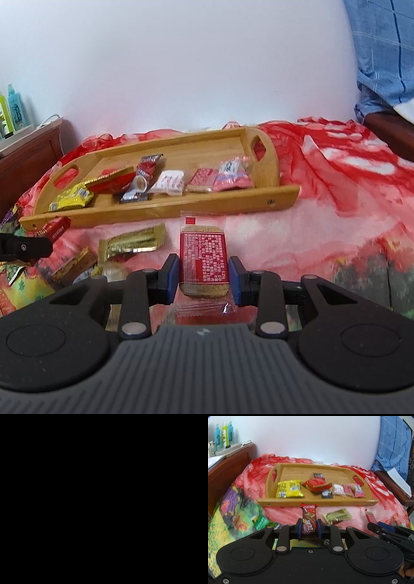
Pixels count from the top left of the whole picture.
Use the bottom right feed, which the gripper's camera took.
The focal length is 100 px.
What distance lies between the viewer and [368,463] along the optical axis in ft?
2.271

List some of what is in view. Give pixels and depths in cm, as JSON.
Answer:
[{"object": "dark-red chocolate wafer bar", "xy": [309, 519], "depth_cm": 13.4}, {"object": "bamboo tray", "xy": [317, 502], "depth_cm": 24.5}]

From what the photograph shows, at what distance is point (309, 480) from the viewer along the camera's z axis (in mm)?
288

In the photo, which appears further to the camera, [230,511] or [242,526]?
[230,511]

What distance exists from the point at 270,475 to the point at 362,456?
2.381ft

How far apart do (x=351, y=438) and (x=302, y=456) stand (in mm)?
398

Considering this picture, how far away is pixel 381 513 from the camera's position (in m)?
0.273

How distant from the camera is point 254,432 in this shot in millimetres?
479

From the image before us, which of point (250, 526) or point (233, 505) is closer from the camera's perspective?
point (250, 526)

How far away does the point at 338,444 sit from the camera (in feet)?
1.967

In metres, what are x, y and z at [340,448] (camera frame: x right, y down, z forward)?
(0.217, -0.361, 0.620)

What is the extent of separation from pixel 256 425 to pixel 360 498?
757 mm

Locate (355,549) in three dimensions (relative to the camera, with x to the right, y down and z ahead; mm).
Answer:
(32, 36, 55)

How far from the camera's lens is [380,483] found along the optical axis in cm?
51.3

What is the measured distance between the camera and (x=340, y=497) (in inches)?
11.51

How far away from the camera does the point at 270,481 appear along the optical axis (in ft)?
0.894

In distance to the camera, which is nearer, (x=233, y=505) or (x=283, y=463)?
(x=233, y=505)

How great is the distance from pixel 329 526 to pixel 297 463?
1.265 ft
